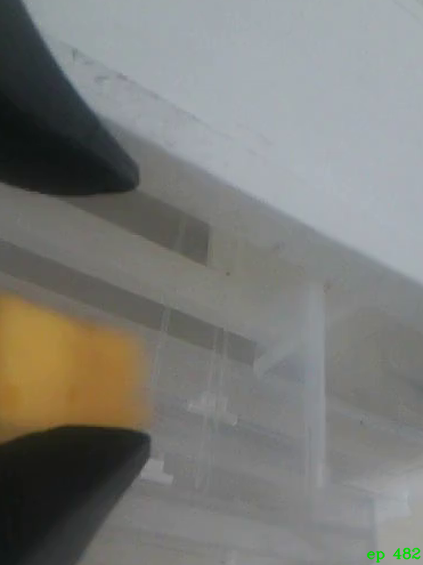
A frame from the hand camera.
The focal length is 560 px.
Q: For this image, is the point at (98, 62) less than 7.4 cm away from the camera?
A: no
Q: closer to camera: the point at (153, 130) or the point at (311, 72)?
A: Pretty sure it's the point at (153, 130).
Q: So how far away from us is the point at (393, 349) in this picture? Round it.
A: Maybe 24 cm.
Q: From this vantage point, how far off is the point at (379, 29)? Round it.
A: Close to 31 cm.
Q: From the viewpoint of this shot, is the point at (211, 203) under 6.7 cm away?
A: no
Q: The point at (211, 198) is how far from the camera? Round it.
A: The point at (211, 198) sits about 16 cm away.
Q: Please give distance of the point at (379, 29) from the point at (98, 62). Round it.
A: Around 22 cm.
